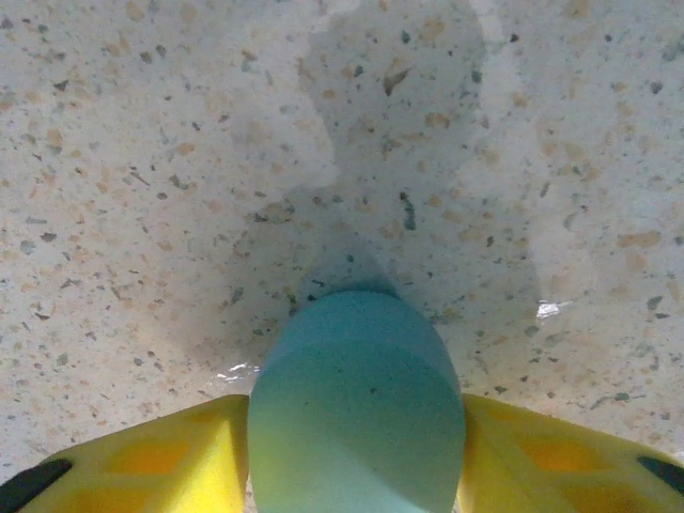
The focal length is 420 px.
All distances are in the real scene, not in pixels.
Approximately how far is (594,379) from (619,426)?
0.59 inches

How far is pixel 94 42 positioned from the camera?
0.076m

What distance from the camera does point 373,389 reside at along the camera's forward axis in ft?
0.222

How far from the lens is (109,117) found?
8.1cm

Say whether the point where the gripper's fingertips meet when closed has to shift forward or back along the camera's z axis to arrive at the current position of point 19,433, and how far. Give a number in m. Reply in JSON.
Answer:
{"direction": "forward", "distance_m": 0.025}

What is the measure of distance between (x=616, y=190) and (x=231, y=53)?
74mm

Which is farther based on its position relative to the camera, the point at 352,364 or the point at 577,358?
the point at 577,358

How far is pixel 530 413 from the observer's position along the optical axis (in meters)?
0.079

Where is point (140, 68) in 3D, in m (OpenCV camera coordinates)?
(-0.038, -0.036, 0.077)

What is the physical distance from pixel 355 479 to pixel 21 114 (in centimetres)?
9.4

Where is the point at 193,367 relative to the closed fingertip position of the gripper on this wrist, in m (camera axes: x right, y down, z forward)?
(-0.038, -0.009, 0.009)

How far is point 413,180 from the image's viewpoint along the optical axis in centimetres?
7.9

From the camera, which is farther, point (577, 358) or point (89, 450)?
point (577, 358)

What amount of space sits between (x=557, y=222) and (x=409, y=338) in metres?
0.037

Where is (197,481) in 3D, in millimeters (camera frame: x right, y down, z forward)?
(-22, 33, 62)

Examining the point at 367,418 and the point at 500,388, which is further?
the point at 500,388

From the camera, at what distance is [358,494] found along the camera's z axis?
7.2 centimetres

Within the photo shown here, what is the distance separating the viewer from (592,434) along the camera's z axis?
7.0 centimetres

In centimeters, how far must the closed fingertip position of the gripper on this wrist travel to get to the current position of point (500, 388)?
3.5

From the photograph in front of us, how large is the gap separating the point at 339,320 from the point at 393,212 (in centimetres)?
2.4

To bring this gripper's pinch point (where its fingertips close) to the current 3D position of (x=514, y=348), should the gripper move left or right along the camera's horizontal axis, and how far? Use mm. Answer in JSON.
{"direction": "right", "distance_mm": 36}

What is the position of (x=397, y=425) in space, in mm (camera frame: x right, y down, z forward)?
(9, 27, 68)

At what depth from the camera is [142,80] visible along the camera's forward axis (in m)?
0.078

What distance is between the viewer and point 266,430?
0.233 ft
